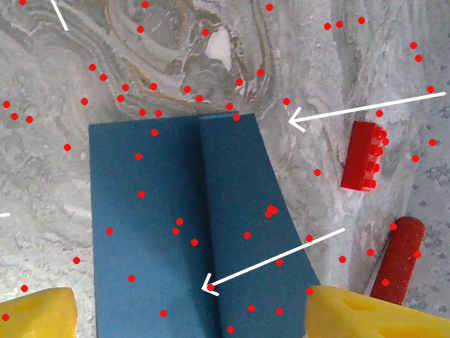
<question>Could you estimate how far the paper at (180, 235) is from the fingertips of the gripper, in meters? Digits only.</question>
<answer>0.087</answer>
